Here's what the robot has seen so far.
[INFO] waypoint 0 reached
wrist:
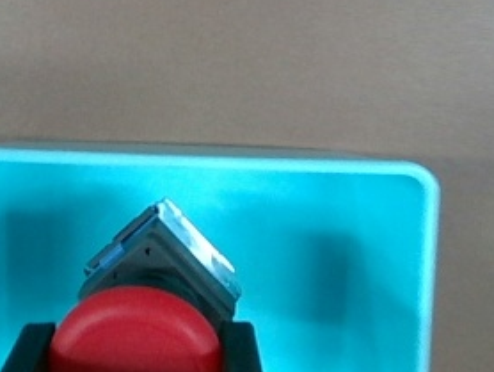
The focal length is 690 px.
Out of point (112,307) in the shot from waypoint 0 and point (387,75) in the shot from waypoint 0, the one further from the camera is point (387,75) in the shot from waypoint 0.
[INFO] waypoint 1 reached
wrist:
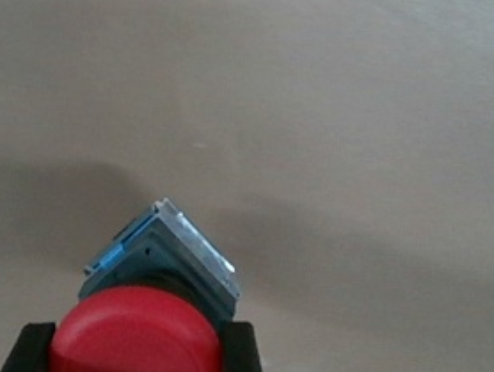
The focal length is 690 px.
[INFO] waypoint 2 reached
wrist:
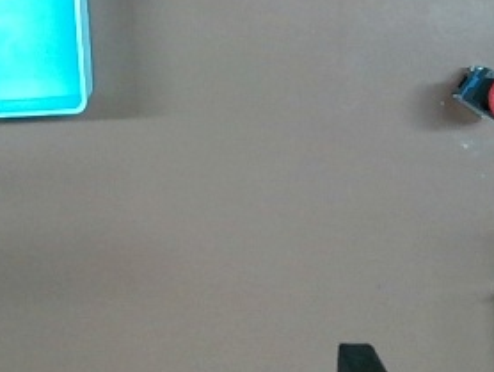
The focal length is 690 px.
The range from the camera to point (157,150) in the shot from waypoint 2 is 0.557 m.
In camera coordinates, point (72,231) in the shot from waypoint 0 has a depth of 0.251 m.
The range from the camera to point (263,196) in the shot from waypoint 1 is 0.259 m.
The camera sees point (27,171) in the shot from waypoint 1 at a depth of 0.254 m.
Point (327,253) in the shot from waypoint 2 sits 0.581 m from the camera.
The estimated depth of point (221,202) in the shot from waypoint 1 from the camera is 0.259 m.
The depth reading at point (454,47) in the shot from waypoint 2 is 0.554 m.
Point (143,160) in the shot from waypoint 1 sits 0.254 m from the camera.
